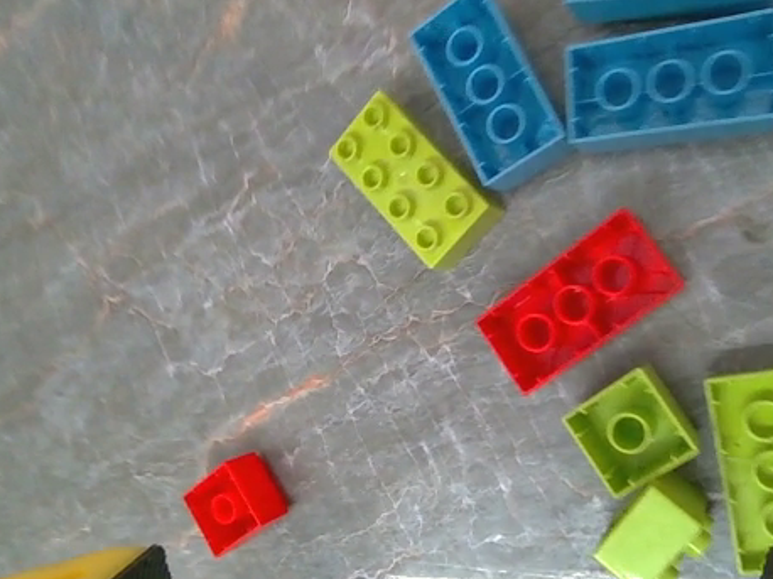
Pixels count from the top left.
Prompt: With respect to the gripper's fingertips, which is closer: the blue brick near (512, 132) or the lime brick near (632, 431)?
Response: the lime brick

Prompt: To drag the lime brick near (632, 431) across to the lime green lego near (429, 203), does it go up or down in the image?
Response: up

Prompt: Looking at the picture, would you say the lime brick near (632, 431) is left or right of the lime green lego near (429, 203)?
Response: right

